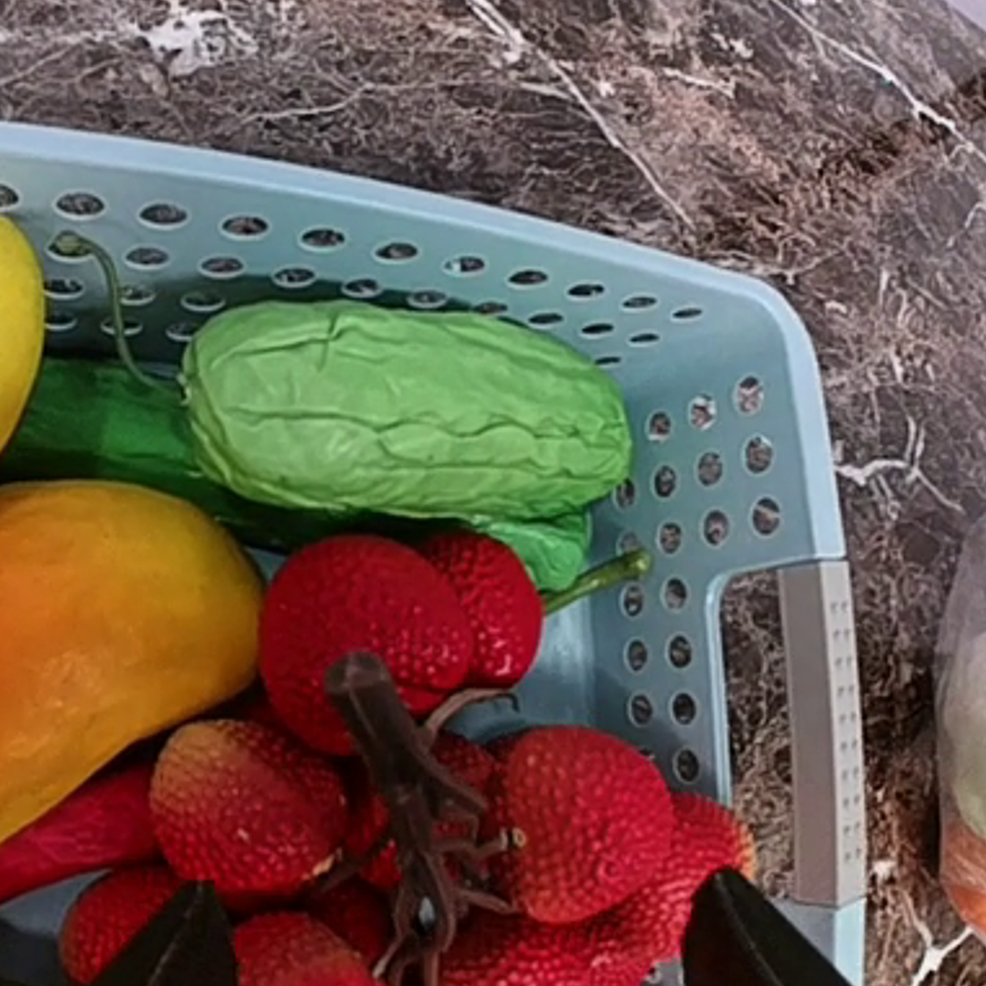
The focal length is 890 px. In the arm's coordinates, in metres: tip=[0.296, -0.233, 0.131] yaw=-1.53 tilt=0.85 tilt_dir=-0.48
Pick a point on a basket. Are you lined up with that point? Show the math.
Basket: pixel (731, 495)
Spot straight below the gripper: (295, 849)
Gap right in the image ≈ 0.106 m
Gap up in the image ≈ 0.073 m
Image right, in the arm's axes = (cos(yaw), sin(yaw)) = (cos(-1.53), sin(-1.53)) = (0.041, -0.999)
Image up, in the arm's axes = (-sin(yaw), cos(yaw)) = (0.999, 0.041)
Move = gap right * image right + gap up * image up = 0.106 * (0.041, -0.999) + 0.073 * (0.999, 0.041) = (0.077, -0.103) m
Goal = tip + move = (0.296, -0.233) + (0.077, -0.103) = (0.373, -0.336) m
Distance to move = sqrt(0.077^2 + (-0.103)^2) = 0.129 m
Lined up (within 0.02 m)? 0.129 >= 0.02, so no
